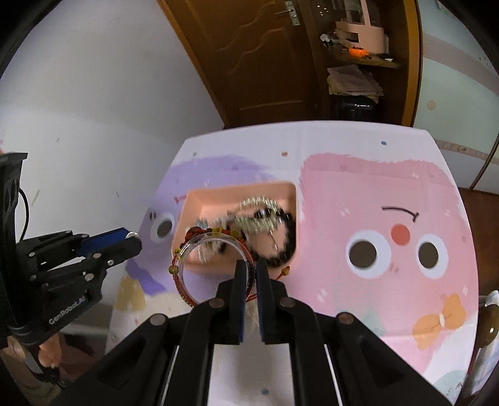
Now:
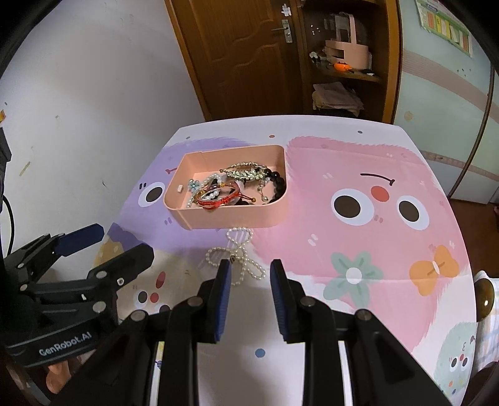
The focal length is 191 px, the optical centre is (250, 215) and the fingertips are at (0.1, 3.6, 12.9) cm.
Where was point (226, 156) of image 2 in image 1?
[233, 193]
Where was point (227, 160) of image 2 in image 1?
[235, 196]
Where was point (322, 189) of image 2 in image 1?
[337, 231]
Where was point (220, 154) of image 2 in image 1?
[227, 190]
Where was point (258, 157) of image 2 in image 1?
[268, 193]
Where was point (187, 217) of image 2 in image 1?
[197, 266]
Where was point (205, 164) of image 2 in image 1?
[212, 200]
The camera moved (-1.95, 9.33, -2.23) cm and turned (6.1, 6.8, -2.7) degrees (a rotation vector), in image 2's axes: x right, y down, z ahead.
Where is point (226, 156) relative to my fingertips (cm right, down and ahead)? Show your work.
Match in image 1: (233, 193)
Lens distortion: small
With the camera's turn undone = (233, 193) rotated by (-6.1, -6.8, 2.7) degrees = (211, 212)
Parallax in y = 212 - 156 = 56 px
Pixels from centre = 212 - 215 = -3 px
Depth = (focal length · move down - pixels from centre · move ahead) / parallax = (191 · 9.33 - (-3) · (-2.23)) / 56 = (1782.03 - 6.69) / 56 = 1775.34 / 56 = 31.7 cm
Right of the camera ≈ -4.0 cm
Down from the camera ≈ -10.0 cm
From the fingertips = (right, down, depth) - fingertips = (-4.0, -10.0, 31.7) - (0.1, 3.6, 12.9) = (-4.1, -13.6, 18.8) cm
Is that point where the fingertips would close? no
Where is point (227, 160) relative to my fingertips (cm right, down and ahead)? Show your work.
Match in image 1: (235, 196)
Lens distortion: small
With the camera's turn undone = (235, 196) rotated by (-6.1, -6.8, 2.7) degrees = (212, 215)
Parallax in y = 215 - 160 = 55 px
Pixels from centre = 215 - 215 = 0 px
Depth = (focal length · move down - pixels from centre · move ahead) / parallax = (191 · 9.33 - 0 · (-2.23)) / 55 = (1782.03 - 0) / 55 = 1782.03 / 55 = 32.4 cm
Right of the camera ≈ -4.0 cm
Down from the camera ≈ -9.6 cm
From the fingertips = (right, down, depth) - fingertips = (-4.0, -9.6, 32.4) - (0.1, 3.6, 12.9) = (-4.1, -13.2, 19.5) cm
Is that point where the fingertips would close? no
